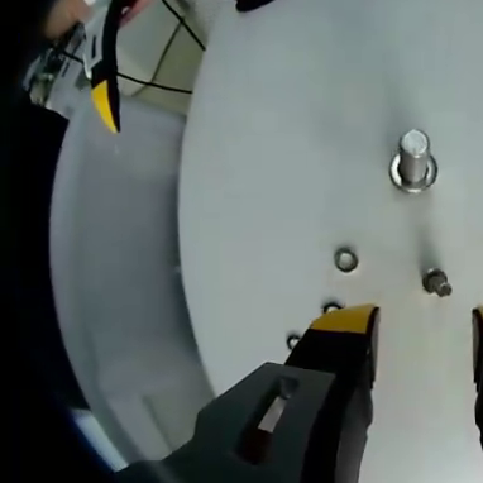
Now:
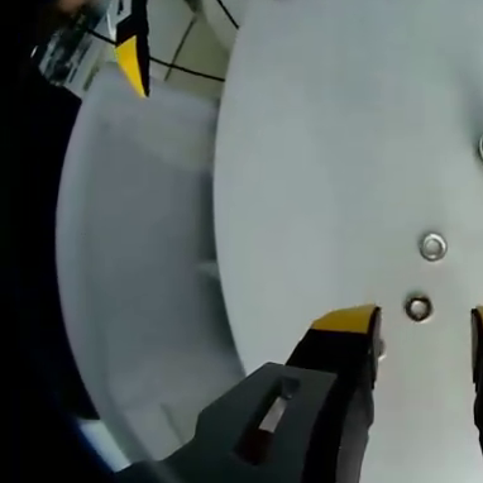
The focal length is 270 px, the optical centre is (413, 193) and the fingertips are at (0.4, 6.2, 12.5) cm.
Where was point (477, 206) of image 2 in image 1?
[388, 224]
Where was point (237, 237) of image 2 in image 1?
[196, 246]
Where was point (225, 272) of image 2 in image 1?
[188, 277]
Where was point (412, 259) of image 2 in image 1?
[327, 270]
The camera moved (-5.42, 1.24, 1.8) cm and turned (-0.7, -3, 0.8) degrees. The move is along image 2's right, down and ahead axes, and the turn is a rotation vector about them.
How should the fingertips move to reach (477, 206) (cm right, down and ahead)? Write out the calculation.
In image 1: (388, 224)
Lens distortion: small
Without the rotation = (388, 224) rotated by (0.7, 3, -0.8) degrees = (403, 221)
Shift in x = 403 - 477 = -74 px
Pixels from centre = 403 - 413 = -10 px
Depth = (focal length · move right - pixels from centre · move ahead) / shift = (270 · (-5.42) - (-10) · 1.8) / (-74) = (-1463.4 - (-18)) / (-74) = -1445.4 / (-74) = 19.5 cm
Right of the camera = (x - centre x) · depth / focal length = (477 - 413) · 19.5 / 270 = 4.6 cm
Down from the camera = (y - centre y) · depth / focal length = (206 - 193) · 19.5 / 270 = 0.9 cm
From the fingertips = (right, down, depth) - fingertips = (4.6, 0.9, 19.5) - (0.4, 6.2, 12.5) = (4.2, -5.3, 7.0) cm
Would closing now pinch that exact spot? no
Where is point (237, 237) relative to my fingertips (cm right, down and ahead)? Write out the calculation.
In image 1: (196, 246)
Lens distortion: too large to triangulate
Depth by eye ≈ 19.1 cm
Right of the camera ≈ -15.0 cm
Down from the camera ≈ 3.7 cm
From the fingertips = (right, down, depth) - fingertips = (-15.0, 3.7, 19.1) - (0.4, 6.2, 12.5) = (-15.4, -2.5, 6.6) cm
Would closing now pinch that exact spot? no
